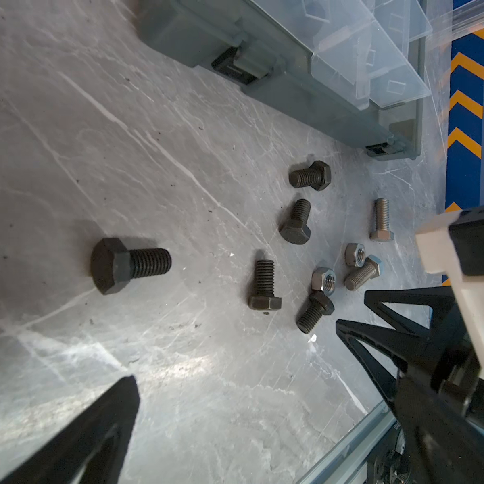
The arm's lateral step to align the jaws with the silver screw at pixel (x=368, y=271) is 11.5cm right.
Lining up the fingers on the black screw at pixel (x=118, y=264) means moving them 6.5cm left and 2.4cm up.
Distance from the claw tips to the silver nut at pixel (x=323, y=278) is estimated at 16.6cm.
